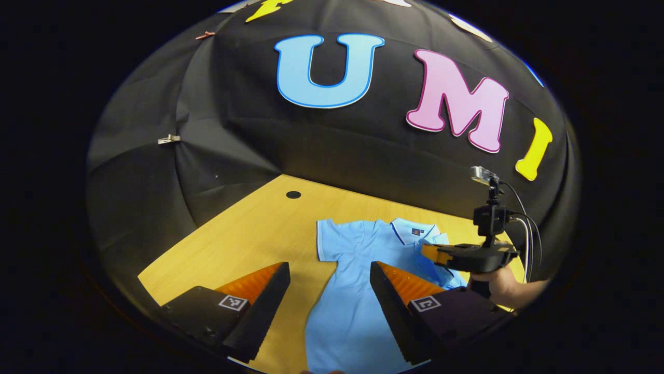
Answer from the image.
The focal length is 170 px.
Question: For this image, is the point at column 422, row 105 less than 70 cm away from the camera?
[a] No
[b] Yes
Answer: [b] Yes

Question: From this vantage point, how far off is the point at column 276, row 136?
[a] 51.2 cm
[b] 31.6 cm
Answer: [a] 51.2 cm

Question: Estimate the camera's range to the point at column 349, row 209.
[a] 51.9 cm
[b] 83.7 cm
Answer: [a] 51.9 cm

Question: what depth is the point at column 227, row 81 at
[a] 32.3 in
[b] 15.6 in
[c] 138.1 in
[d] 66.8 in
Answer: [b] 15.6 in

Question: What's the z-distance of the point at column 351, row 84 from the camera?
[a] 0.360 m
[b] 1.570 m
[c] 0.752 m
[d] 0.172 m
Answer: [a] 0.360 m

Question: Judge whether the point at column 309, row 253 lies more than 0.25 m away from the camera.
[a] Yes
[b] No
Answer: [a] Yes

